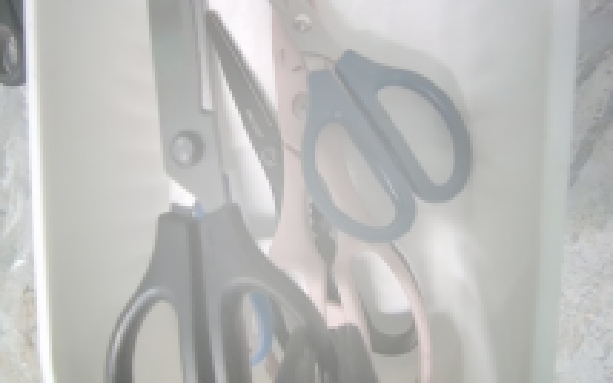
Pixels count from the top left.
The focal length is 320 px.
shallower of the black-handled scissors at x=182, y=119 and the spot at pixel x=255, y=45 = black-handled scissors at x=182, y=119
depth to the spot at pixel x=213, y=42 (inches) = 5.8
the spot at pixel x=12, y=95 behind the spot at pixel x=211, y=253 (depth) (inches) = 4.0
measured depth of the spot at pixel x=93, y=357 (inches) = 5.2
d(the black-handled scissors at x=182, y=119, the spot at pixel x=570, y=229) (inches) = 6.1
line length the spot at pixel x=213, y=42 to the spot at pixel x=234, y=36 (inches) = 0.4
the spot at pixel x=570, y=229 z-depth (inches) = 5.0
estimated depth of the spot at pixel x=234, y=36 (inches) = 5.8
